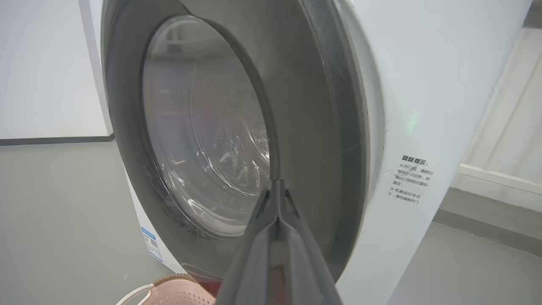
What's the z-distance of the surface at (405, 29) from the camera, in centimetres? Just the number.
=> 15.4
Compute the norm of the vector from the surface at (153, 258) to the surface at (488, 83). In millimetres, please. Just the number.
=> 813
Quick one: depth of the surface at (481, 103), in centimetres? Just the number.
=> 14.3
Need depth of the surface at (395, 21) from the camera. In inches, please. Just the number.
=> 6.1
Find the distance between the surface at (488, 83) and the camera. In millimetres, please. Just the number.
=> 138
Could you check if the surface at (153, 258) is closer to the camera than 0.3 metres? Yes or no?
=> No.
